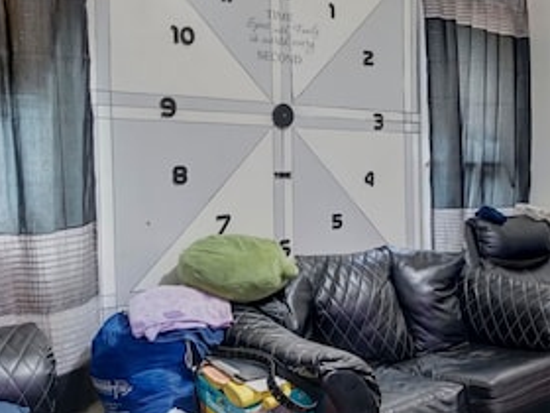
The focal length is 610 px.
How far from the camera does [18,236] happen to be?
2299 mm

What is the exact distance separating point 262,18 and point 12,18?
1.11 m

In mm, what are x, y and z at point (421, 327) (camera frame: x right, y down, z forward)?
(697, 555, 2905)

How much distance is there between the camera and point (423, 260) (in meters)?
3.02

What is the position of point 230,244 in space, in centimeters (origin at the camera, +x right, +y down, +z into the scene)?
(-17, 14, 256)

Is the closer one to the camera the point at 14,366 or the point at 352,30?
the point at 14,366

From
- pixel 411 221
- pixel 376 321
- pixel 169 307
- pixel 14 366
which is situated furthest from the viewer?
pixel 411 221

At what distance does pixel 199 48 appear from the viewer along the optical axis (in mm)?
2704

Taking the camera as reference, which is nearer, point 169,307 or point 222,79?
point 169,307

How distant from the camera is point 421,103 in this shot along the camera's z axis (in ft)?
11.4

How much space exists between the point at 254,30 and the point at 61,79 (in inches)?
37.2

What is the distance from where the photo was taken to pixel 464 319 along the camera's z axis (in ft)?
9.70

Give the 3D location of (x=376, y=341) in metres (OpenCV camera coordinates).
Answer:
(0.45, 0.58, 2.73)

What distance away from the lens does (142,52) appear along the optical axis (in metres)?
2.58

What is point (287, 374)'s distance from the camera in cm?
214

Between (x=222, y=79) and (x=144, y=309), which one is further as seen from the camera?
(x=222, y=79)

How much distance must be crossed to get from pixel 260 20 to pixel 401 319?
155 cm

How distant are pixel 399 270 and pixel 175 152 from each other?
3.97 ft

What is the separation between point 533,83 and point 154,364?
10.3 feet

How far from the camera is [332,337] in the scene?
2.69 meters

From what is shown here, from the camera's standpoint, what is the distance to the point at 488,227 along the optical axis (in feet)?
11.8

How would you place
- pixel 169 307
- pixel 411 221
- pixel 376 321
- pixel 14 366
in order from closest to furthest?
pixel 14 366
pixel 169 307
pixel 376 321
pixel 411 221

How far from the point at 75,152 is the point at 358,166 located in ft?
4.95
